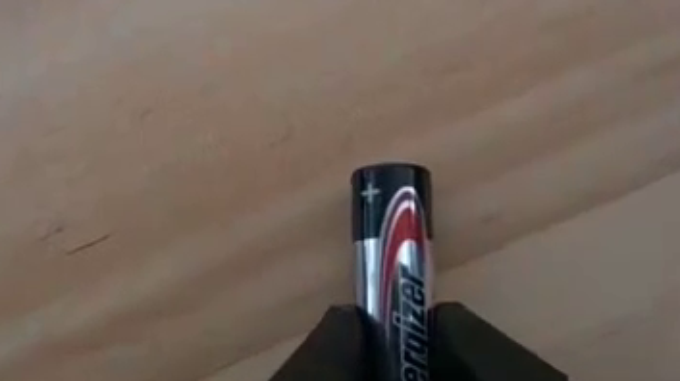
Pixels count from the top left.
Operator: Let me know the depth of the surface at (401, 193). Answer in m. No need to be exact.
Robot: It's about 0.11 m away.
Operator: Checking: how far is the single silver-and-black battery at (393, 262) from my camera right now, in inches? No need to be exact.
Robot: It's about 4 in away.
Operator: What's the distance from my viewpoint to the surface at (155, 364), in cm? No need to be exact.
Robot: The depth is 11 cm.
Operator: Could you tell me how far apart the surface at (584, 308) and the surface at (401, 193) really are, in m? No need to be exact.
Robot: Roughly 0.04 m.
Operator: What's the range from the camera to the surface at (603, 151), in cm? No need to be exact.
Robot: Its depth is about 11 cm.
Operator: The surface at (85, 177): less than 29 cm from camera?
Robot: Yep.
